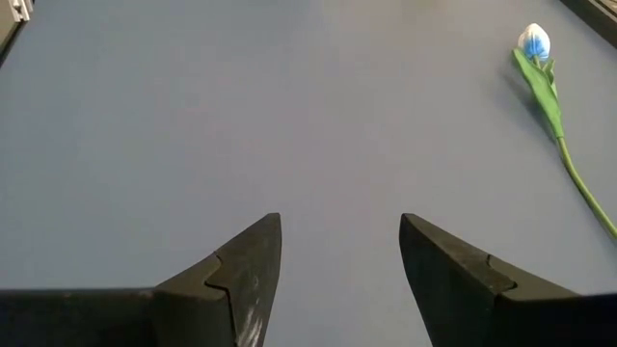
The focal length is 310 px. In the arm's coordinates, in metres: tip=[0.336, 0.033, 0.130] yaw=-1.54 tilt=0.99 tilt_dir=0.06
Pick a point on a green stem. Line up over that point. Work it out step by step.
Green stem: pixel (592, 202)
Going straight down, the gripper lands at: (338, 310)
Offset right in the image: about 0.211 m
Offset up in the image: about 0.080 m
Image right, in the arm's axes = (cos(yaw), sin(yaw)) = (cos(-1.54), sin(-1.54)) = (0.031, -1.000)
Image up, in the arm's axes = (-sin(yaw), cos(yaw)) = (1.000, 0.031)
Move = offset right * image right + offset up * image up = 0.211 * (0.031, -1.000) + 0.080 * (1.000, 0.031) = (0.087, -0.209) m
New position = tip + move = (0.336, 0.033) + (0.087, -0.209) = (0.423, -0.176) m
Distance to move = sqrt(0.087^2 + (-0.209)^2) = 0.226 m
Already lined up (within 0.02 m)? 0.226 >= 0.02, so no
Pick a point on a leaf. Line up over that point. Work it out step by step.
Leaf: pixel (538, 76)
Going straight down, the gripper lands at: (338, 310)
Offset right in the image: about 0.212 m
Offset up in the image: about 0.215 m
Image right, in the arm's axes = (cos(yaw), sin(yaw)) = (cos(-1.54), sin(-1.54)) = (0.031, -1.000)
Image up, in the arm's axes = (-sin(yaw), cos(yaw)) = (1.000, 0.031)
Move = offset right * image right + offset up * image up = 0.212 * (0.031, -1.000) + 0.215 * (1.000, 0.031) = (0.222, -0.205) m
New position = tip + move = (0.336, 0.033) + (0.222, -0.205) = (0.558, -0.172) m
Distance to move = sqrt(0.222^2 + (-0.205)^2) = 0.302 m
Already lined up (within 0.02 m)? 0.302 >= 0.02, so no
